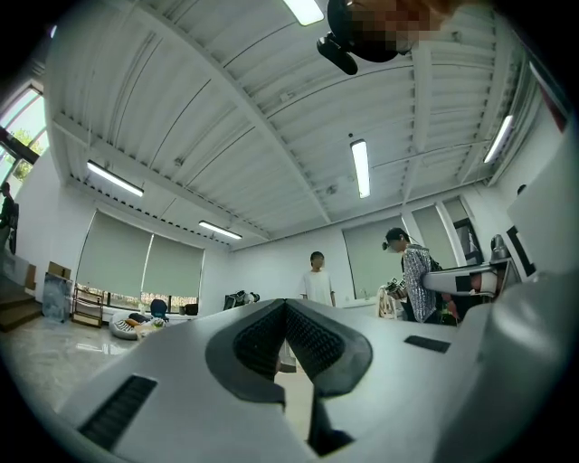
I'd like to know the distance between point (373, 306) and point (323, 210).
A. 0.50 m B. 0.24 m C. 1.01 m D. 2.07 m
D
Along the viewing direction, how far away is point (353, 185)?
A. 2.39 m B. 0.97 m C. 3.74 m D. 1.52 m
A
camera to point (323, 210) distance pls
A. 1.74 m B. 2.76 m
B
